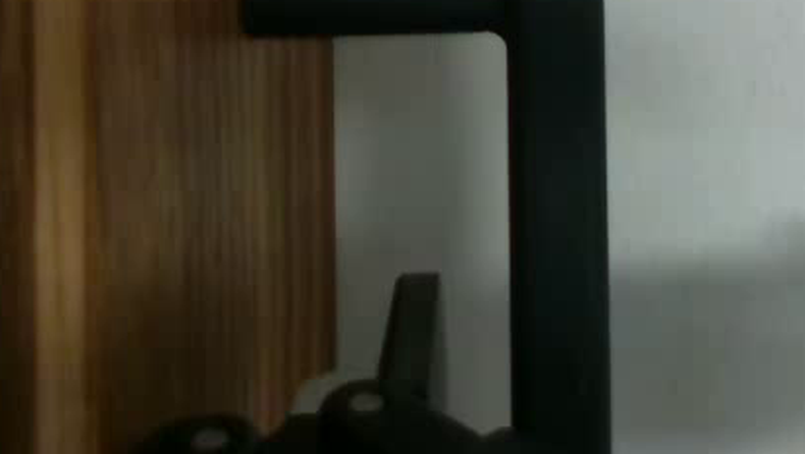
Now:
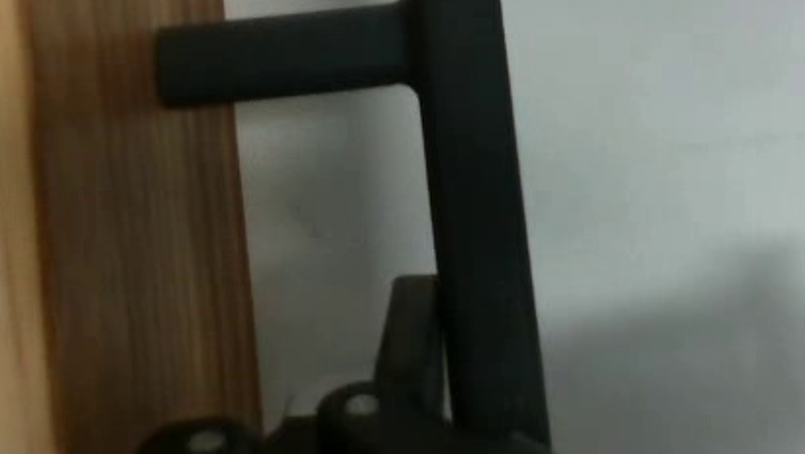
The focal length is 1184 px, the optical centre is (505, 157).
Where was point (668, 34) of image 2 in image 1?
out of view
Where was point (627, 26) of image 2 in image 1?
out of view
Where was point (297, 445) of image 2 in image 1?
on the gripper
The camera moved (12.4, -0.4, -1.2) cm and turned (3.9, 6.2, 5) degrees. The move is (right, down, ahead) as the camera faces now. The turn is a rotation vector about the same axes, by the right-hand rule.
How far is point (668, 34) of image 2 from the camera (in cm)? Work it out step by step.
Same point in image 1: out of view, so can't triangulate
Estimated depth ≈ 24.8 cm
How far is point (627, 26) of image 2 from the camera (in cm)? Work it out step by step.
Same point in image 1: out of view, so can't triangulate
Estimated depth ≈ 24.8 cm
